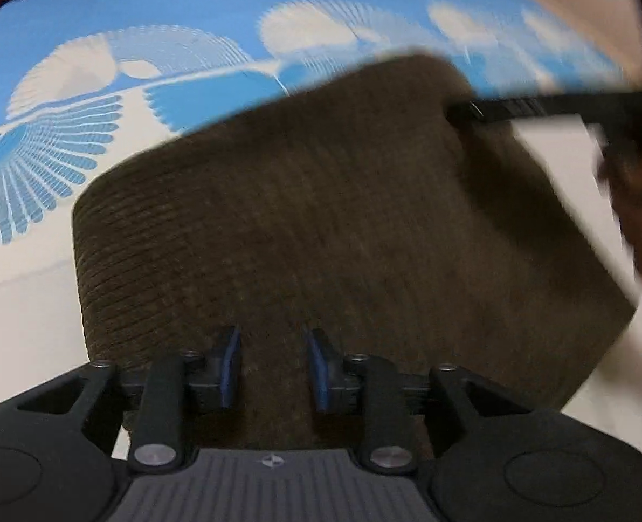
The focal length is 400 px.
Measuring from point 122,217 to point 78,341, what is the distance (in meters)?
0.09

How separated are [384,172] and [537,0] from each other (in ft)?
3.10

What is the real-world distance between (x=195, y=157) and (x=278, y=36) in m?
0.32

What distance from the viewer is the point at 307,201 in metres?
0.22

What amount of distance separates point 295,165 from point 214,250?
78 millimetres

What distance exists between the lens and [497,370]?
0.19 m

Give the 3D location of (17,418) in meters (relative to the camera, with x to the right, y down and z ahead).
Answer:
(-0.058, 0.032, 0.057)

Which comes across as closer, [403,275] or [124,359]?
[124,359]

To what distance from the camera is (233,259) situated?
19.1cm

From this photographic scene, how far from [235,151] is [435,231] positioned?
131 mm

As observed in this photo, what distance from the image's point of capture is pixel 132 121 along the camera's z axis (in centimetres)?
33.2

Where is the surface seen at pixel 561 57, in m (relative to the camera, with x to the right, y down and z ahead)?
(0.504, -0.398, 0.630)

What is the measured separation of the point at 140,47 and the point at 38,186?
23.9 centimetres

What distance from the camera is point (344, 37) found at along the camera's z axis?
481 millimetres

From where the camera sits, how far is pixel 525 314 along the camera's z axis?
221 mm

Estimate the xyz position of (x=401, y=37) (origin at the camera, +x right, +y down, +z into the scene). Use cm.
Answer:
(12.5, -32.2, 51.4)

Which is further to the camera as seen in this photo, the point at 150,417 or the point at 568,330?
the point at 568,330

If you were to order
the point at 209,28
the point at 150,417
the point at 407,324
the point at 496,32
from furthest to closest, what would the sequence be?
1. the point at 496,32
2. the point at 209,28
3. the point at 407,324
4. the point at 150,417

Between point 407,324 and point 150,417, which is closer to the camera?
point 150,417

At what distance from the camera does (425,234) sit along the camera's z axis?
235mm

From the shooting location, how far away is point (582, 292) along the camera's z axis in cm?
23.5

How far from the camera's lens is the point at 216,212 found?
0.670 ft

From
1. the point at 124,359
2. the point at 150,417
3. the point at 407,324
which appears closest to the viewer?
the point at 150,417
